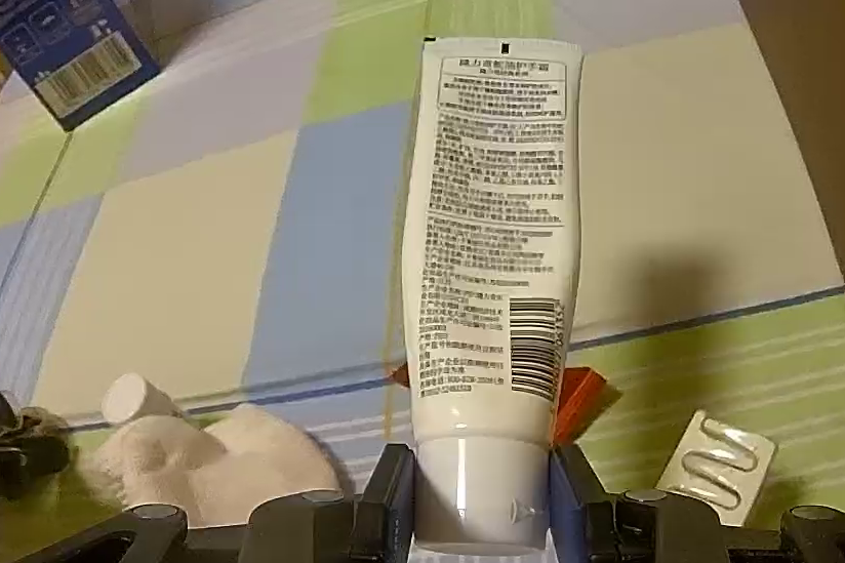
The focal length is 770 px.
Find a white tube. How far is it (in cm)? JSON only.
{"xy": [491, 224], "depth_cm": 14.0}
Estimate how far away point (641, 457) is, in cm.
26.3
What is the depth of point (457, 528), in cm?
12.9
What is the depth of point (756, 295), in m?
0.287
